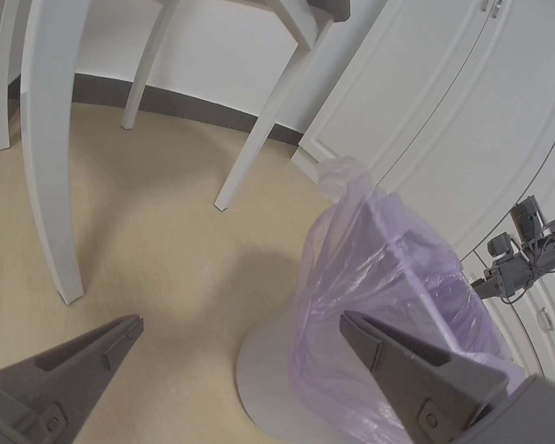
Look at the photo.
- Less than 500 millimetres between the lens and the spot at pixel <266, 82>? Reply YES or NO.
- NO.
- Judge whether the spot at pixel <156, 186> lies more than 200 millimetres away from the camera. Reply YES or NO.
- YES.
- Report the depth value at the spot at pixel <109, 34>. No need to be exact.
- 342 millimetres.
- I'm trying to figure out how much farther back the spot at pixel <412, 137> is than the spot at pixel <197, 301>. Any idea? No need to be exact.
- 400 millimetres.
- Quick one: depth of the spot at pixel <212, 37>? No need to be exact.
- 549 millimetres.
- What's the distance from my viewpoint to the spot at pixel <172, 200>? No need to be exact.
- 384 millimetres.
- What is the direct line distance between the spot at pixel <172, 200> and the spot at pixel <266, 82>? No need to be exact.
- 748 millimetres.
